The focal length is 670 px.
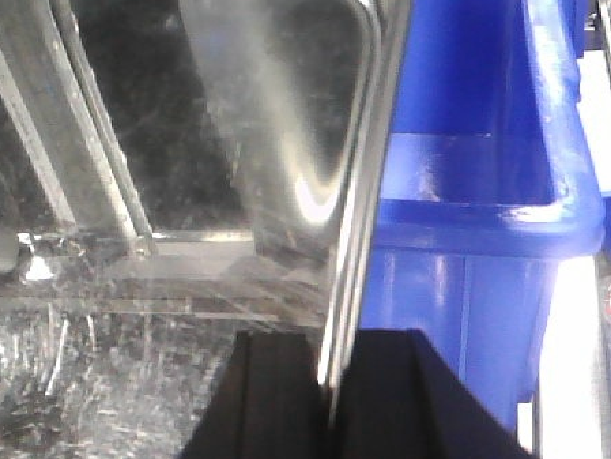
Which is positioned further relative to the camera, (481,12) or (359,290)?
(481,12)

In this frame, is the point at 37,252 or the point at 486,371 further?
the point at 486,371

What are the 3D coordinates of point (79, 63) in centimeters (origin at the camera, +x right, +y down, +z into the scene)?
(-7.3, -5.4, 21.9)

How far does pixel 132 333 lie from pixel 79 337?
0.019 m

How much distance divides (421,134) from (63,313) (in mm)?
499

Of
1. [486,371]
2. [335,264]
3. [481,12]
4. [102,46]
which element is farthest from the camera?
[481,12]

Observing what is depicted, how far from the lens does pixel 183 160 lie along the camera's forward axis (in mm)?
217

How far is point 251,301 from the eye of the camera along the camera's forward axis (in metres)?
0.191

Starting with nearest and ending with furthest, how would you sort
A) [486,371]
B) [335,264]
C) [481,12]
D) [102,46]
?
[335,264] < [102,46] < [486,371] < [481,12]

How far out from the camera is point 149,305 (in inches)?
8.23

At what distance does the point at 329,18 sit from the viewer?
0.188m

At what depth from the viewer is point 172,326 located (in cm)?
20.3

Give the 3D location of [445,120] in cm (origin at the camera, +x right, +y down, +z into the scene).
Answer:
(13.6, -10.6, 64.6)

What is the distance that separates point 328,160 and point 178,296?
63 mm

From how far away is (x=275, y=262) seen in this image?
0.192m

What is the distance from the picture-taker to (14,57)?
0.725 feet

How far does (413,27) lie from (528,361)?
0.354 m

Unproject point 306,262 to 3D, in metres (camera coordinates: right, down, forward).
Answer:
(0.000, 0.009, 0.187)

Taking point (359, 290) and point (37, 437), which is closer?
point (359, 290)

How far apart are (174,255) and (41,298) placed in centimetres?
4.8

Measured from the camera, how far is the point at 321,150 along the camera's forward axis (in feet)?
0.623

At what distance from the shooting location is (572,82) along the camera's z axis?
344 mm

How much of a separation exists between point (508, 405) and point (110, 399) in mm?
231
